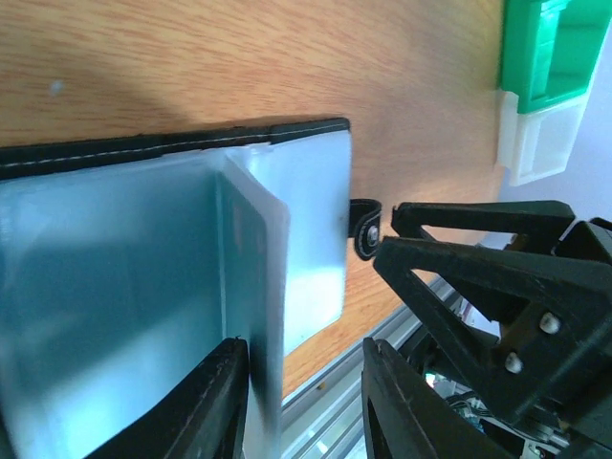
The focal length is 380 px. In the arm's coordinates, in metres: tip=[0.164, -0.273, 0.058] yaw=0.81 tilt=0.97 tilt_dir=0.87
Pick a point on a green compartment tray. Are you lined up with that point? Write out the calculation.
Green compartment tray: pixel (553, 37)
Where the gripper would land if it went straight down: (203, 307)
Gap right in the image ≈ 0.380 m
Gap up in the image ≈ 0.095 m
Image right, in the arm's axes = (cos(yaw), sin(yaw)) = (cos(0.81), sin(0.81)) = (0.689, 0.724)
Image up, in the arm's axes = (-sin(yaw), cos(yaw)) = (-0.724, 0.689)
Move = gap right * image right + gap up * image up = 0.380 * (0.689, 0.724) + 0.095 * (-0.724, 0.689) = (0.193, 0.341) m
Target = tip + move = (0.164, -0.273) + (0.193, 0.341) = (0.357, 0.068) m
Distance to move = sqrt(0.193^2 + 0.341^2) = 0.392 m
Lined up (within 0.02 m)? 0.392 >= 0.02, so no
